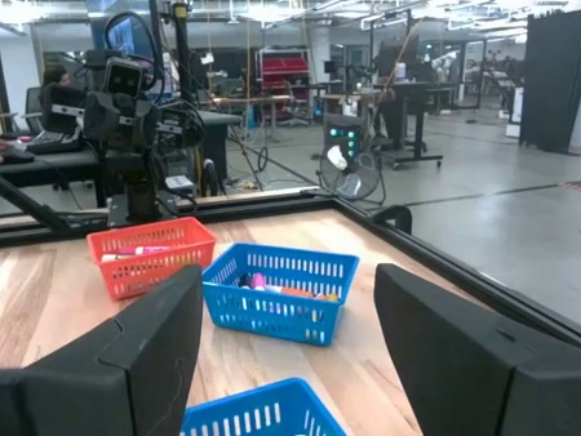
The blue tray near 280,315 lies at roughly 40.3 centimeters from the camera.
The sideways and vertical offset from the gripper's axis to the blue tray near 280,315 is 1.9 centimeters right and 18.4 centimeters down.
